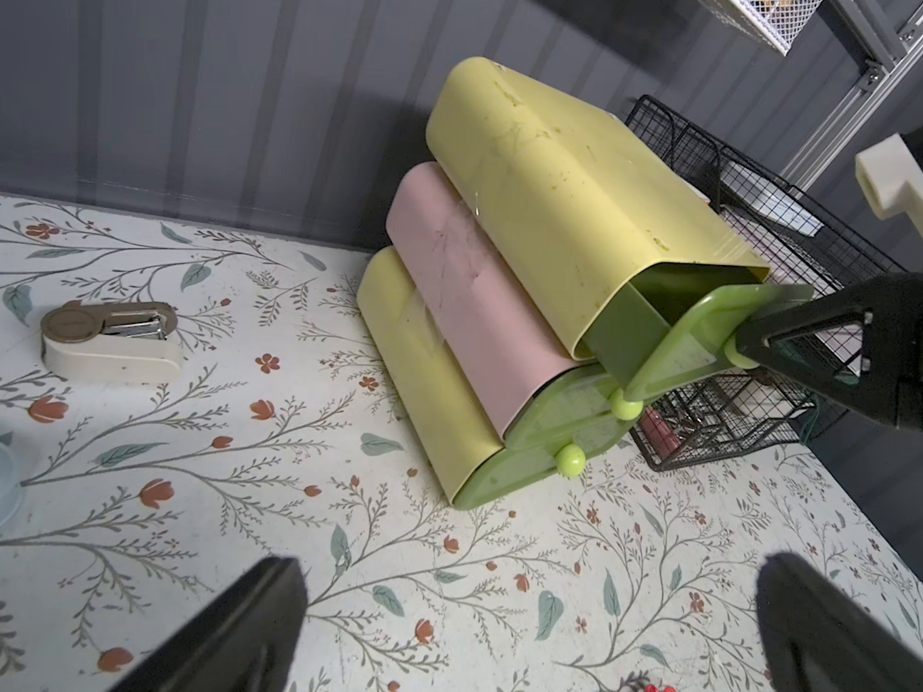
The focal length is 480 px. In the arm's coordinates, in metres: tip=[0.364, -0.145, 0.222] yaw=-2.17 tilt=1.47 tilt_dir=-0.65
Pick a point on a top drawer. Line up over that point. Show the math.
Top drawer: pixel (682, 338)
Spot straight below the gripper: below the image
Gap right in the image ≈ 0.088 m
Gap up in the image ≈ 0.132 m
Image right, in the arm's axes = (cos(yaw), sin(yaw)) = (cos(-2.17), sin(-2.17)) = (-0.564, -0.826)
Image up, in the arm's axes = (-sin(yaw), cos(yaw)) = (0.826, -0.564)
Move = gap right × image right + gap up × image up = 0.088 × (-0.564, -0.826) + 0.132 × (0.826, -0.564) = (0.059, -0.147) m
Goal = tip + move = (0.364, -0.145) + (0.059, -0.147) = (0.423, -0.292) m
Distance to move = √(0.059² + (-0.147)²) = 0.158 m
Lined up before the move (within 0.02 m)? 0.158 ≥ 0.02, so no
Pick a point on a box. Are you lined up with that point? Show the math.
Box: pixel (566, 189)
Spot straight below the gripper: below the image
Gap right in the image ≈ 0.020 m
Gap up in the image ≈ 0.194 m
Image right, in the arm's axes = (cos(yaw), sin(yaw)) = (cos(-2.17), sin(-2.17)) = (-0.564, -0.826)
Image up, in the arm's axes = (-sin(yaw), cos(yaw)) = (0.826, -0.564)
Move = gap right × image right + gap up × image up = 0.020 × (-0.564, -0.826) + 0.194 × (0.826, -0.564) = (0.149, -0.126) m
Goal = tip + move = (0.364, -0.145) + (0.149, -0.126) = (0.513, -0.271) m
Distance to move = √(0.149² + (-0.126)²) = 0.195 m
Lined up (within 0.02 m)? 0.195 ≥ 0.02, so no
